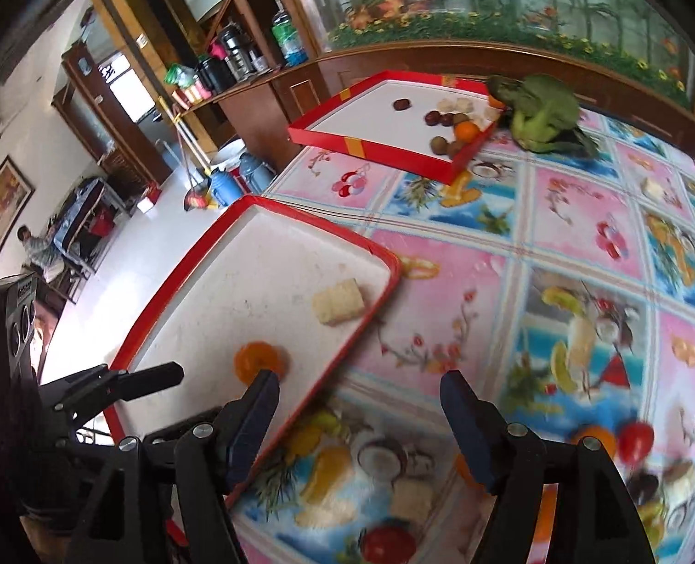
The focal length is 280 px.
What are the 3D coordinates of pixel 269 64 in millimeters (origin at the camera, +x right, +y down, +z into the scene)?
(-412, -1140, 1110)

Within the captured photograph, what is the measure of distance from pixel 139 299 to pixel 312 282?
204.0 cm

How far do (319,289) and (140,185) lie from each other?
405.2cm

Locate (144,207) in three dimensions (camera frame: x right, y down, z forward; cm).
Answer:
(-230.0, -88.6, 253.0)

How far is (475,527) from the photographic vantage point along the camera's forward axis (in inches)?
4.42

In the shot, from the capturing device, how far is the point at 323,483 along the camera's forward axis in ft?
0.52

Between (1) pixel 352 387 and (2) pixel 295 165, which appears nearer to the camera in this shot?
(1) pixel 352 387

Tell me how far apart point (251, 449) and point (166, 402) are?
0.21m

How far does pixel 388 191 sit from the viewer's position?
29.1 centimetres

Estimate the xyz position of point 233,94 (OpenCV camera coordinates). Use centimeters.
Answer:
(-59.5, -98.1, 114.4)

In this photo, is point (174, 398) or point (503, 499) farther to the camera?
point (174, 398)

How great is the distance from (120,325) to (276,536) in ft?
7.28

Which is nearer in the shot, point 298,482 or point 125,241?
point 298,482

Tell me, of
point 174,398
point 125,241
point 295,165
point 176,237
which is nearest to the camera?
point 174,398

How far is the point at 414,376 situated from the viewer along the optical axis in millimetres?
183

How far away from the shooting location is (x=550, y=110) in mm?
215

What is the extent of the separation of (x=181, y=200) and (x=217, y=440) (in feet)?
9.12

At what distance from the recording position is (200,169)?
1.83 metres

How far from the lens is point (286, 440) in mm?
182

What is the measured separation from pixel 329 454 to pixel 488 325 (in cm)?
14.7

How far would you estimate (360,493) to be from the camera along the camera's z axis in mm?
148

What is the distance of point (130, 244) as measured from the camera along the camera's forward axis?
88.14 inches

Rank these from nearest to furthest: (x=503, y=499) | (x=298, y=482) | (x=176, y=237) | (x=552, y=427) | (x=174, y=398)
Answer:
(x=503, y=499)
(x=552, y=427)
(x=298, y=482)
(x=174, y=398)
(x=176, y=237)
